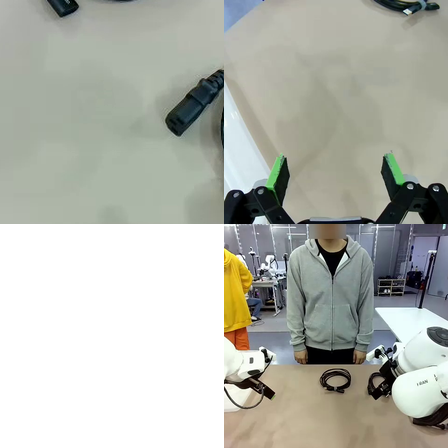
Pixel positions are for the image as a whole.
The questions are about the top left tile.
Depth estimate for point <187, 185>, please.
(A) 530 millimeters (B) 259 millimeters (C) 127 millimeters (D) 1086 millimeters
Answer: B
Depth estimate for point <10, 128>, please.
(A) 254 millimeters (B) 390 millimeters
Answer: A
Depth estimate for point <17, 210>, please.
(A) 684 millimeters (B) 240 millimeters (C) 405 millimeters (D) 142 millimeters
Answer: B
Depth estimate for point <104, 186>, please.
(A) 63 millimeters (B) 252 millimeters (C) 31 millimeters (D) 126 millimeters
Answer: B
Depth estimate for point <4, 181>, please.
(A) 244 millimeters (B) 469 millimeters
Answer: A
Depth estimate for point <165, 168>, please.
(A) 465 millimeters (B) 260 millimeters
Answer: B
